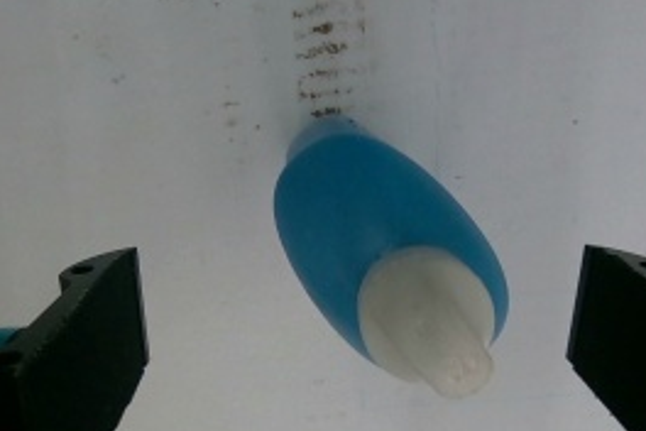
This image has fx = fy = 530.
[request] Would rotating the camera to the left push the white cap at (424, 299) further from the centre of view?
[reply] yes
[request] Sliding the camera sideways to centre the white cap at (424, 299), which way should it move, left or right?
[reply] right
